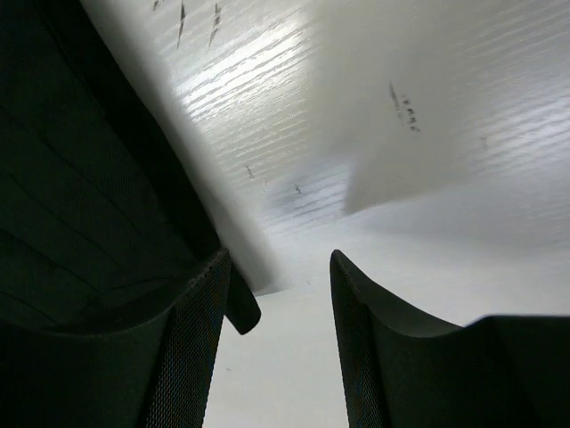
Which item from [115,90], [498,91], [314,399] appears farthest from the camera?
[314,399]

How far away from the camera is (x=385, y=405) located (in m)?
0.07

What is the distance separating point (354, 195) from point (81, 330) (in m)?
0.12

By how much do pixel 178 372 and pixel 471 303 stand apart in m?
0.15

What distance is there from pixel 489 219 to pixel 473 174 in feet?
0.08

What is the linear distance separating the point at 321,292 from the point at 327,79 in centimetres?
11.7

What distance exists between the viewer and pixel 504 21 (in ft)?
0.36

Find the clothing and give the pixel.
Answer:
[71,178]

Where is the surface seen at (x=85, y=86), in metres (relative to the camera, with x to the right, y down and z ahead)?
(-0.090, -0.055, 0.153)

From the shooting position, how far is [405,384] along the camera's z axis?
2.20 inches

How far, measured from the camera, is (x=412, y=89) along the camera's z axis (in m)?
0.13

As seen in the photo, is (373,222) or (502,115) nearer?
(502,115)

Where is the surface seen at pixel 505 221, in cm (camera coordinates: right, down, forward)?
(9.2, 0.4, 14.9)

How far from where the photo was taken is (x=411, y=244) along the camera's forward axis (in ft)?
0.54

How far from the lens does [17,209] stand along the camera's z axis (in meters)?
0.21

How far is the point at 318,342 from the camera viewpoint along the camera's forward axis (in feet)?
0.75

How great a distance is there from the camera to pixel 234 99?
5.69 inches

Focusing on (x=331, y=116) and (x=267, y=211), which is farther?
(x=267, y=211)
